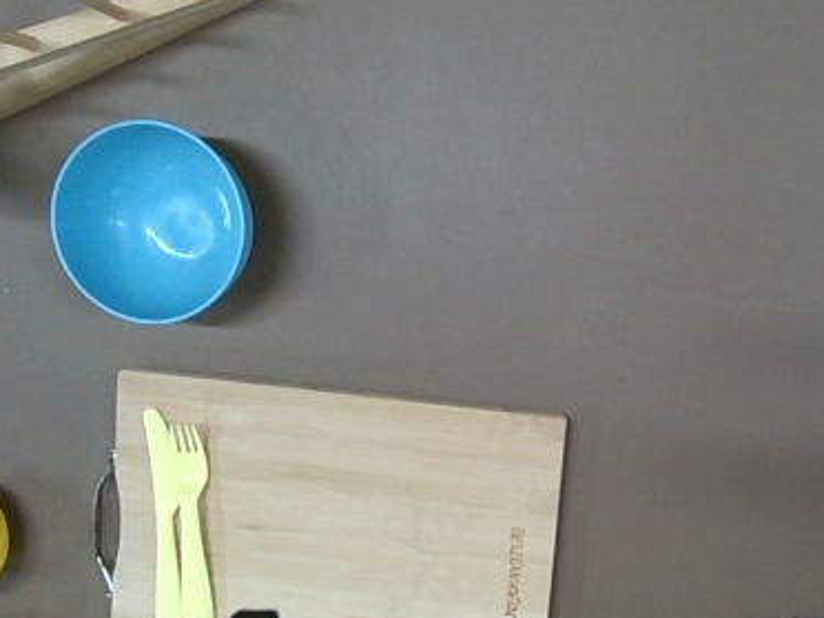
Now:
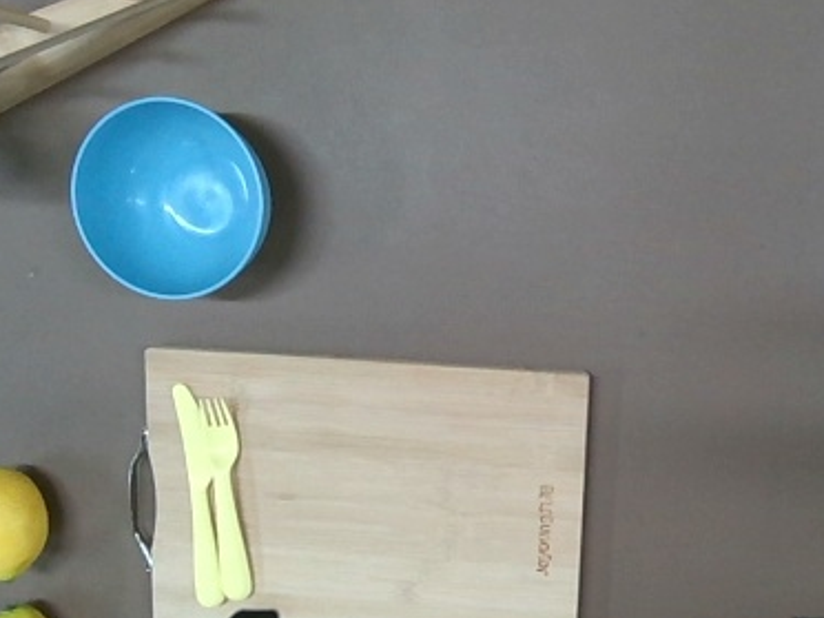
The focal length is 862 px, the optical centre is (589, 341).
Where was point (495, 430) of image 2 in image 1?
[468, 470]
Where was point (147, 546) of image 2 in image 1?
[109, 571]
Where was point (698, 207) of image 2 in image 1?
[684, 254]
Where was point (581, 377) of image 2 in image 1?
[558, 420]
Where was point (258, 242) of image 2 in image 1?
[238, 269]
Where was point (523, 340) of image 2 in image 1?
[502, 379]
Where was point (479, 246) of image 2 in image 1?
[461, 284]
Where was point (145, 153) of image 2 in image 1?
[128, 175]
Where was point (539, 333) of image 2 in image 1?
[518, 373]
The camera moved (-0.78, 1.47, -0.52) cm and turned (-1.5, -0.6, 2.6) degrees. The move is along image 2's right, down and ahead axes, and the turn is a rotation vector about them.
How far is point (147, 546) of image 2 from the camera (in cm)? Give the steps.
In image 1: (109, 571)
Lens distortion: small
Without the rotation = (109, 571) rotated by (1.5, 0.6, -2.6) degrees = (134, 567)
Parallax in y = 567 − 546 = 21 px
Pixels from centre = 567 − 341 = 226 px
Depth = (focal length × move down − pixels from centre × move ahead) ÷ parallax = (862 × 1.47 − 226 × (-0.52)) ÷ 21 = (1267.14 − (-117.52)) ÷ 21 = 1384.66 ÷ 21 = 65.9 cm
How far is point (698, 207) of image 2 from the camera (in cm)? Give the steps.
In image 1: (684, 254)
Lens distortion: small
Without the rotation = (684, 254) rotated by (1.5, 0.6, -2.6) degrees = (689, 227)
Parallax in y = 227 − 207 = 20 px
Pixels from centre = 227 − 341 = -114 px
Depth = (focal length × move down − pixels from centre × move ahead) ÷ parallax = (862 × 1.47 − (-114) × (-0.52)) ÷ 20 = (1267.14 − 59.28) ÷ 20 = 1207.86 ÷ 20 = 60.4 cm
